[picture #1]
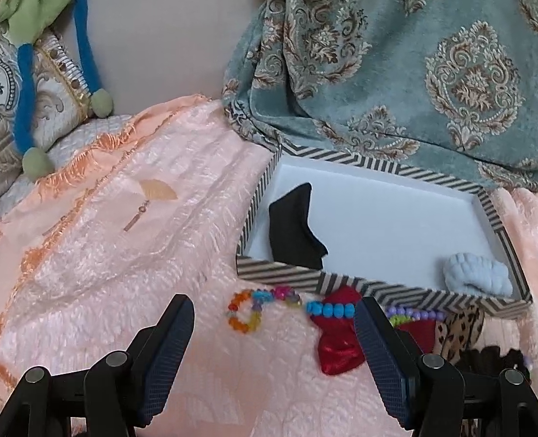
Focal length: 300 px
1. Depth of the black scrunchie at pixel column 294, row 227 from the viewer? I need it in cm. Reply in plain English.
From where the picture was taken, the black scrunchie at pixel column 294, row 227 is about 29.5 centimetres away.
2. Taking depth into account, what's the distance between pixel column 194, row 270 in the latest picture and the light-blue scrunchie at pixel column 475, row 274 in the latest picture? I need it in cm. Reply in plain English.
The Euclidean distance from pixel column 194, row 270 in the latest picture to the light-blue scrunchie at pixel column 475, row 274 in the latest picture measures 28.6 centimetres.
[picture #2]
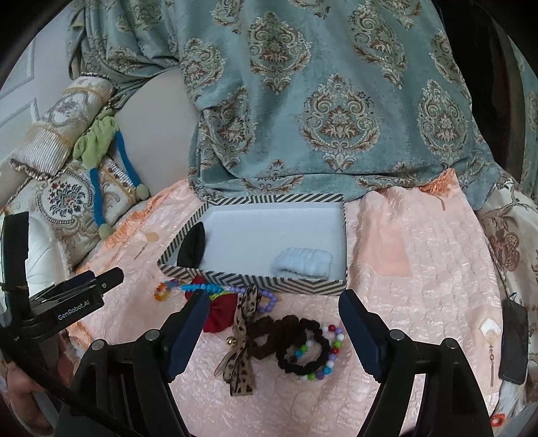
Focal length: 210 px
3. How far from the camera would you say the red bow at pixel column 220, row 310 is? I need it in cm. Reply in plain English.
The red bow at pixel column 220, row 310 sits 26.6 centimetres from the camera.
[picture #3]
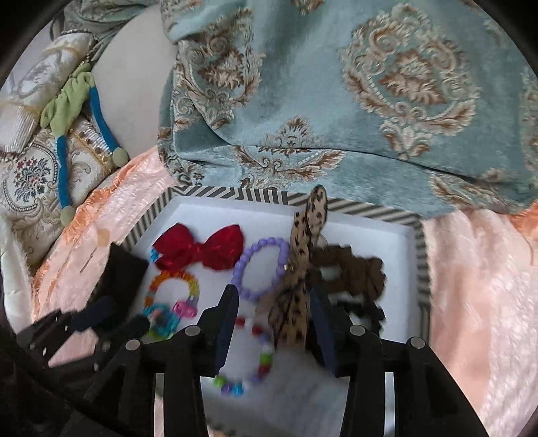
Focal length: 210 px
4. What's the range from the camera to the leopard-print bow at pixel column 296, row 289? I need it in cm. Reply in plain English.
In this image, the depth of the leopard-print bow at pixel column 296, row 289 is roughly 16.5 centimetres.
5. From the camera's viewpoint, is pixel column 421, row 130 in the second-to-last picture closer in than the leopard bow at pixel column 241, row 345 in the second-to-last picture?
no
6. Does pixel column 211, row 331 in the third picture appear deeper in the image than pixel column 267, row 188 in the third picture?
no
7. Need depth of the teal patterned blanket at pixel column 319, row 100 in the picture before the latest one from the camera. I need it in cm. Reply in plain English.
In camera coordinates, the teal patterned blanket at pixel column 319, row 100 in the picture before the latest one has a depth of 43.5 centimetres.
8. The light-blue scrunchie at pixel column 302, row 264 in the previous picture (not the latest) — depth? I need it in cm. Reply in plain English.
From where the picture was taken, the light-blue scrunchie at pixel column 302, row 264 in the previous picture (not the latest) is about 28.6 centimetres away.
